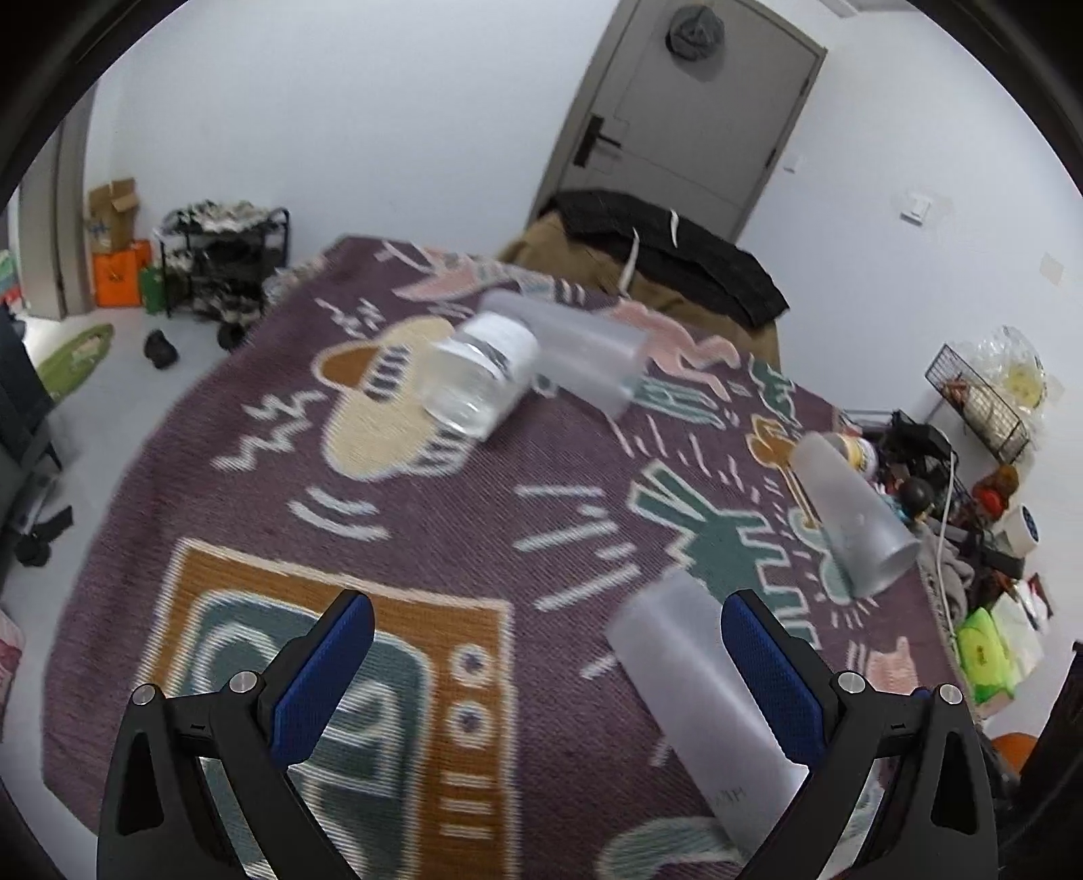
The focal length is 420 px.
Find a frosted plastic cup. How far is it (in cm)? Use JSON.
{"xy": [592, 355], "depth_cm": 32.2}
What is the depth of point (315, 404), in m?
0.262
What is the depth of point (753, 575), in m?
0.288
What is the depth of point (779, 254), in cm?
127.9
